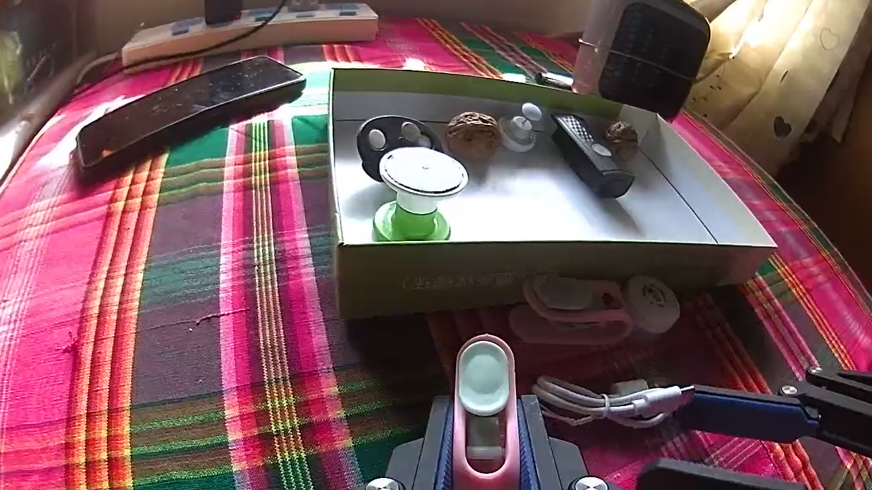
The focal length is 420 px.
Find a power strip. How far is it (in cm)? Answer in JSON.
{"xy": [316, 24], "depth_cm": 29.5}
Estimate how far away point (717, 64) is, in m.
0.541
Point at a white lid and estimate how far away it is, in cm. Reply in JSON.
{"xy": [484, 363], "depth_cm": 11.8}
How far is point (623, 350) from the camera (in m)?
0.167
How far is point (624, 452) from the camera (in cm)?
13.7
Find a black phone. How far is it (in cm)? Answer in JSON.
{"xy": [238, 90], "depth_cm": 20.4}
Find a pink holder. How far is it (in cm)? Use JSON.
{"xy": [473, 487], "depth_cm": 10.1}
